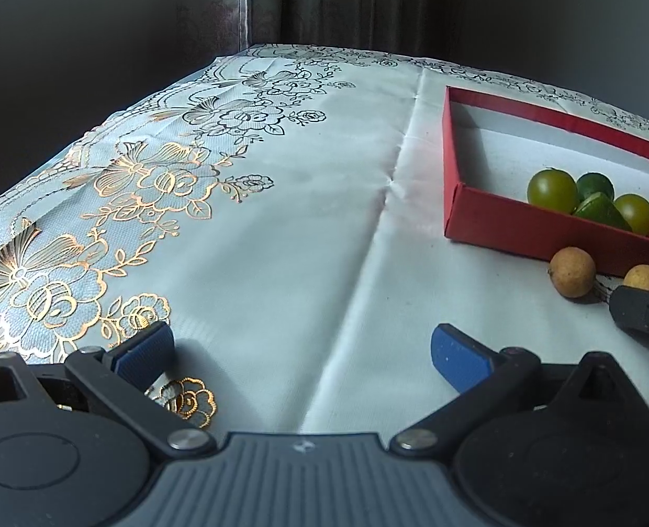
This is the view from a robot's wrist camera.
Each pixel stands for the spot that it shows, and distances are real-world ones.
The distance of the spot at pixel (68, 415) from the spot at pixel (124, 220) is about 6.7 in.
The image puts the spot at pixel (124, 220) at a depth of 8.2 in.
Straight-line distance, the spot at pixel (283, 274) to the spot at pixel (123, 433): 5.0 in.
From where the picture was taken, the spot at pixel (68, 415) is about 2.5 in away.
Checking the spot at pixel (514, 222) against the spot at pixel (302, 134), the one with less depth is the spot at pixel (514, 222).
